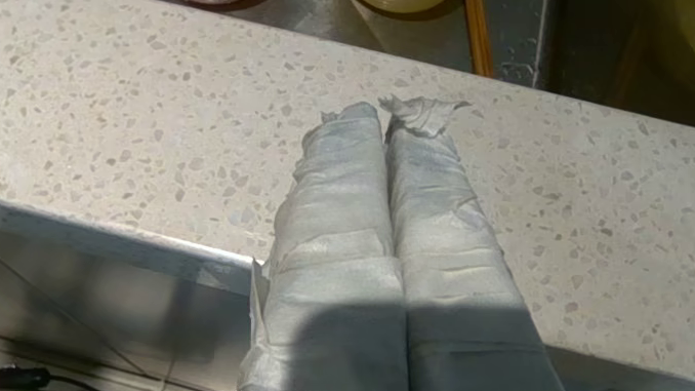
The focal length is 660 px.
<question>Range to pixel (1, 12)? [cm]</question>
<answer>24.2 centimeters</answer>
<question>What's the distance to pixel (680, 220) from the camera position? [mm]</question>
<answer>234 millimeters</answer>
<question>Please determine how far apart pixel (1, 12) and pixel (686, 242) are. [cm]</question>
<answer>26.2 centimeters</answer>
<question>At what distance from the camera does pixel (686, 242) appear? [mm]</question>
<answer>231 millimeters</answer>
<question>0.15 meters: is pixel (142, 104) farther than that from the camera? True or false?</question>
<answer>true</answer>
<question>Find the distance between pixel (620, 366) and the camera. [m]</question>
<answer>0.214 meters</answer>
